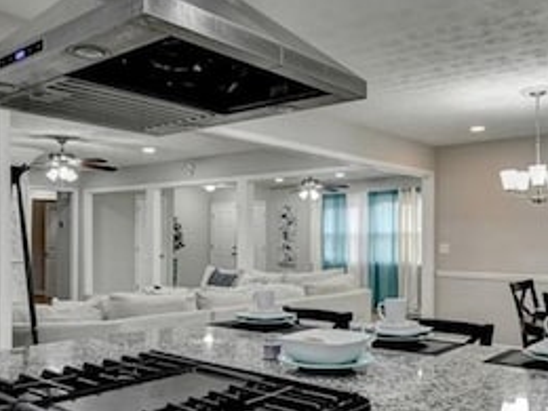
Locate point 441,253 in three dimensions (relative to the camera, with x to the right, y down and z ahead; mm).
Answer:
(2083, 609, 7106)

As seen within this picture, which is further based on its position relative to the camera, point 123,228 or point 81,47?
point 123,228

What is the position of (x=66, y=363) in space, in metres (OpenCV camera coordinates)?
(-0.61, 0.48, 1.79)

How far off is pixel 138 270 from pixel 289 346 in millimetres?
8305

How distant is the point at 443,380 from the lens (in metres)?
1.50

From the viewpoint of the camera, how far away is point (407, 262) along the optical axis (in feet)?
32.2

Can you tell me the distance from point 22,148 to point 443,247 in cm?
543

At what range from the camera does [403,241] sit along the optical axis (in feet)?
32.3

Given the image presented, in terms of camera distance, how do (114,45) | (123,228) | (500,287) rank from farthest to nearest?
1. (123,228)
2. (500,287)
3. (114,45)

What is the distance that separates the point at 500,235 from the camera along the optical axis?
6598mm

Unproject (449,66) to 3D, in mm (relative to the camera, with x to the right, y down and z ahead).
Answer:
(1182, -914, 3901)

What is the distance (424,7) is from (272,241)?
329 inches

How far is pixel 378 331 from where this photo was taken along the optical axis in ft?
6.66

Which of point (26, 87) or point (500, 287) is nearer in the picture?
point (26, 87)

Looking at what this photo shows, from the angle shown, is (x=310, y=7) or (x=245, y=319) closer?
(x=245, y=319)

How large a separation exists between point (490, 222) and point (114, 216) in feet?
19.9

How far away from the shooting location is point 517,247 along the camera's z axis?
645 cm

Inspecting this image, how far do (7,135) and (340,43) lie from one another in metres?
1.87

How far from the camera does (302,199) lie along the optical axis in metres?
10.6

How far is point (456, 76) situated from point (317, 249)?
21.9 feet

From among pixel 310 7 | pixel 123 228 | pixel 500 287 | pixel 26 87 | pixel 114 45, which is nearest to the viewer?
pixel 114 45

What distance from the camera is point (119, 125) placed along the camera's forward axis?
1.94m

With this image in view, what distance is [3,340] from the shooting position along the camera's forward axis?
3.07m
